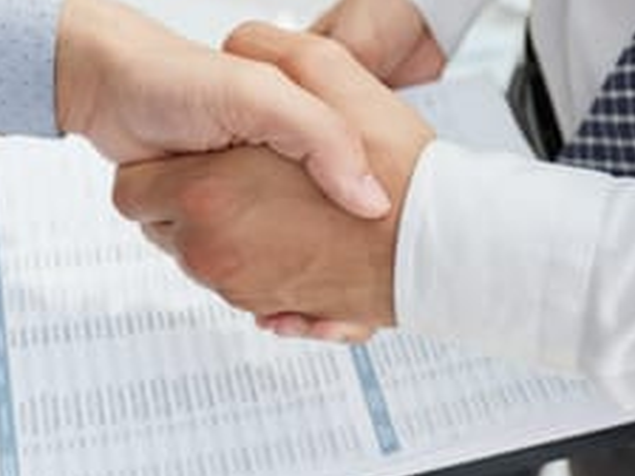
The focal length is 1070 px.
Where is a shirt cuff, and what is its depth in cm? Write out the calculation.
Position in the image: (500, 253)
Edges: (429, 145), (576, 369)
Apparent span = √((576 − 429)² + (369 − 145)²) = 268 px
Actual span ≈ 10.2 cm
Distance from the camera = focal length × actual span / apparent span = 1070 × 10.2 / 268 = 40.7 cm
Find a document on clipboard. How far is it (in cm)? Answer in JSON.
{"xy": [168, 372], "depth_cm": 46.9}
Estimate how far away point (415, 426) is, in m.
0.454
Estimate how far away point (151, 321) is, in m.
0.487
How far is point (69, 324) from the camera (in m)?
0.475
